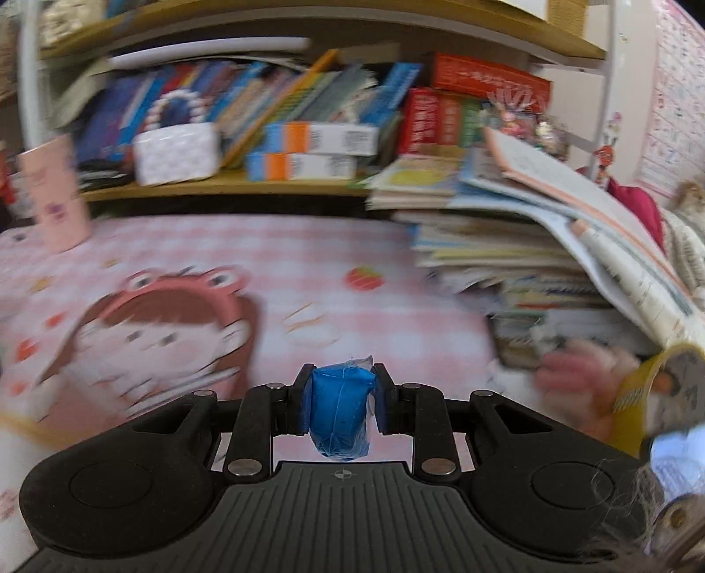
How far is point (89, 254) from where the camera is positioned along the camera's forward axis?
0.35 metres

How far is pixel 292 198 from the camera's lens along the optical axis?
0.47 meters

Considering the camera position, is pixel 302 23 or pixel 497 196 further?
pixel 302 23

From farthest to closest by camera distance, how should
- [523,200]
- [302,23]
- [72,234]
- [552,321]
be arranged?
[302,23], [72,234], [552,321], [523,200]

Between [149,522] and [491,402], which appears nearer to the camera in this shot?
[149,522]

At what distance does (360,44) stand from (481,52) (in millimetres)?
248

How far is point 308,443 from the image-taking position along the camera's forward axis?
189 millimetres

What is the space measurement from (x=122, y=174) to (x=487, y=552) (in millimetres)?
618

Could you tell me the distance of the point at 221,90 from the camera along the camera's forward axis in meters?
0.41

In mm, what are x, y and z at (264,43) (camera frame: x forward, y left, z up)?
(359, 108, 353)

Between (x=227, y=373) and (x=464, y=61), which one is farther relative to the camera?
(x=464, y=61)

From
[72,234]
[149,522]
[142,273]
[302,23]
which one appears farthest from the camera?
[302,23]

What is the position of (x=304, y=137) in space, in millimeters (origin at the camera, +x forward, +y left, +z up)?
(407, 48, 209)

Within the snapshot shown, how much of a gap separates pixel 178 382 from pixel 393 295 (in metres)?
0.20

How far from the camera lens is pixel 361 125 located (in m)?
0.41

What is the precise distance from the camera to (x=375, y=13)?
1.163 feet

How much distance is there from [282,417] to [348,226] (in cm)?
35.5

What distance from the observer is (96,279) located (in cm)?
30.7

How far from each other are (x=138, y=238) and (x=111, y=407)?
271 millimetres

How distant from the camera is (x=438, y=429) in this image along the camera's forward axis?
0.233ft

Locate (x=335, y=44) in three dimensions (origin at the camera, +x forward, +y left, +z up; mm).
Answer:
(416, 9, 396)

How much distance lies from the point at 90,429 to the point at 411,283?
12.37 inches

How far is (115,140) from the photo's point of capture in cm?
43.6
